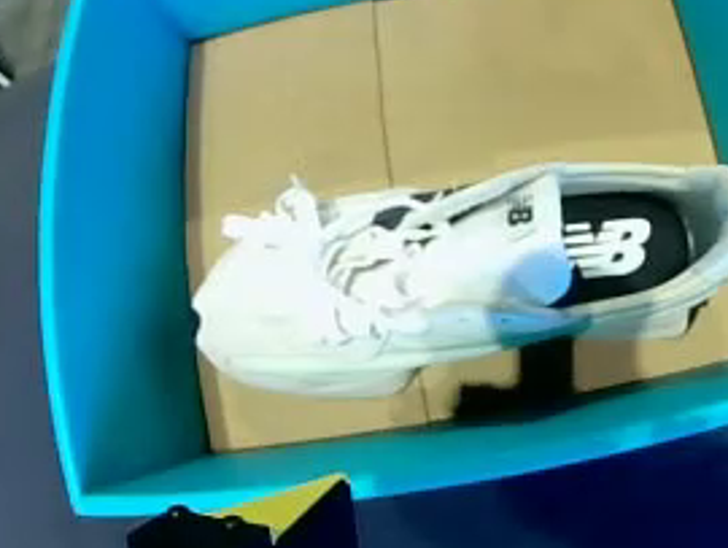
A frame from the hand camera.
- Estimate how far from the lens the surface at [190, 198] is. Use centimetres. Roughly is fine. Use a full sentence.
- The surface at [190, 198] lies at roughly 38 cm from the camera.
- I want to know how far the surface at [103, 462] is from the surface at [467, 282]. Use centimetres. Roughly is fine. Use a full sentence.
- The 3D distance between the surface at [103, 462] and the surface at [467, 282] comes to 19 cm.
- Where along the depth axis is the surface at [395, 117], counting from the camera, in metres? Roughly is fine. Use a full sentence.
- The surface at [395, 117] has a depth from the camera of 0.35 m.
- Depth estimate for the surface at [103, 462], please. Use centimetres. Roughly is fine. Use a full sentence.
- The distance from the camera to the surface at [103, 462] is 24 cm.
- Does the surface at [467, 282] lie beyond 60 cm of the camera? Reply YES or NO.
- NO
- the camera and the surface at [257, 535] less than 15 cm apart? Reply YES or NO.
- YES
